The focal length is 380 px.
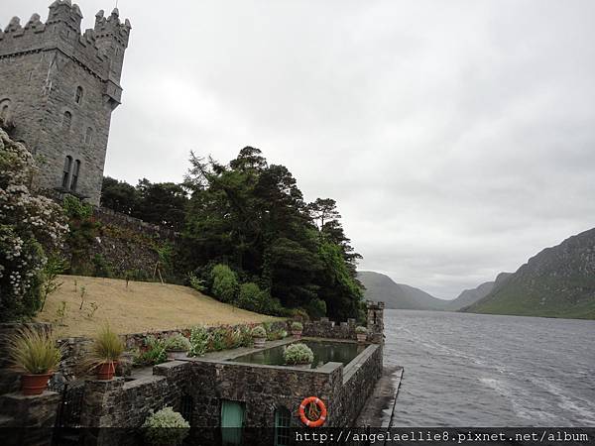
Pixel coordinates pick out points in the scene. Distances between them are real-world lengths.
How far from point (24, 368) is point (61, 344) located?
2.48 m

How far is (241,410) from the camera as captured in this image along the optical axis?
9.17 m

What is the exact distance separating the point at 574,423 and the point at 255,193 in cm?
2372

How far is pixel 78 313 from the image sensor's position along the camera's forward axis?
12234 mm

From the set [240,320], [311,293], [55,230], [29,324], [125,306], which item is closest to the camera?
[29,324]

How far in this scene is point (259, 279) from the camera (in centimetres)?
2947

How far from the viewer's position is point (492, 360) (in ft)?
124

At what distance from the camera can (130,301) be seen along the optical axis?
56.0 feet

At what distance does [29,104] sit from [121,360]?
24.5m

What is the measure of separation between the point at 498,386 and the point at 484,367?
8787 mm

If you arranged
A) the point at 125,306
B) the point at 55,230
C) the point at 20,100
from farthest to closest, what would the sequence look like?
the point at 20,100 > the point at 125,306 > the point at 55,230

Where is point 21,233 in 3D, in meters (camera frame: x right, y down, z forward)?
(-6.40, 0.24, 8.89)

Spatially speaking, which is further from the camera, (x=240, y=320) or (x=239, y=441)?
(x=240, y=320)

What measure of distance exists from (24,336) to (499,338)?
71.9 meters

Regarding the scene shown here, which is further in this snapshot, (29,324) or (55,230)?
(55,230)

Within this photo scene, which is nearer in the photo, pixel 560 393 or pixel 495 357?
pixel 560 393

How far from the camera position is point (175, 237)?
30844 mm

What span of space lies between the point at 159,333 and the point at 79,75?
77.7 feet

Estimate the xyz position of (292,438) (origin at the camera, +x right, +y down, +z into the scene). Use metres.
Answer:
(-0.12, 4.79, 8.52)

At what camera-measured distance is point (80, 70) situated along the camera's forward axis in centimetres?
2761

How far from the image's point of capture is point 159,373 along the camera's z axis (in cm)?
880

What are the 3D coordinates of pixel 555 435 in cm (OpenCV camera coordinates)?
(1009, 830, 1498)

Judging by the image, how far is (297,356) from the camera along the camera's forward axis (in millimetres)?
10531
